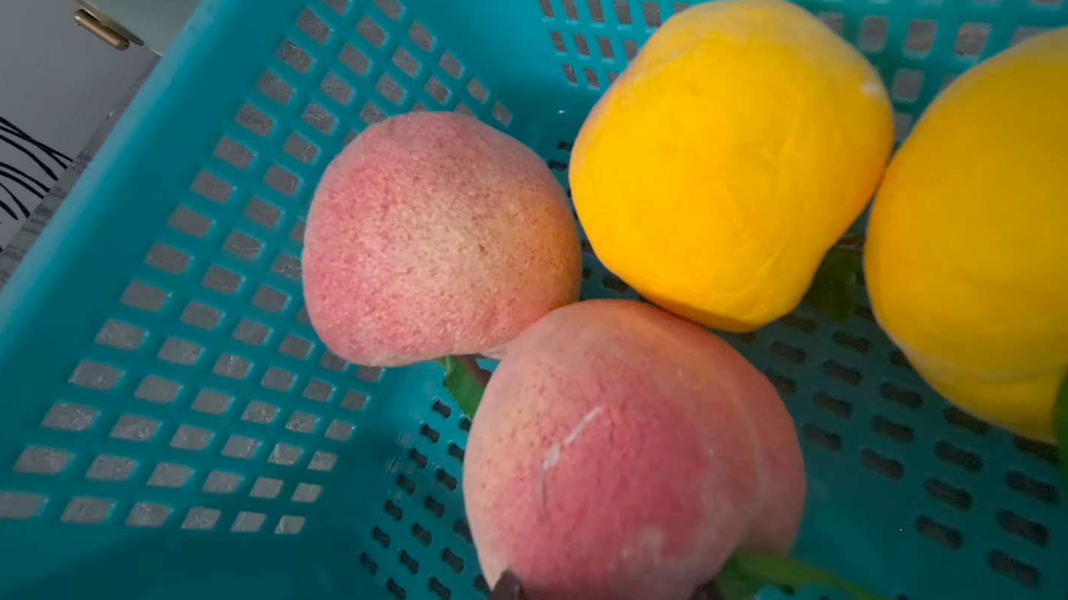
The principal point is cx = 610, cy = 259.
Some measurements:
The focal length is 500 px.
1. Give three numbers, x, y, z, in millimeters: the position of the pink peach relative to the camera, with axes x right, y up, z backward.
(3, -34, -86)
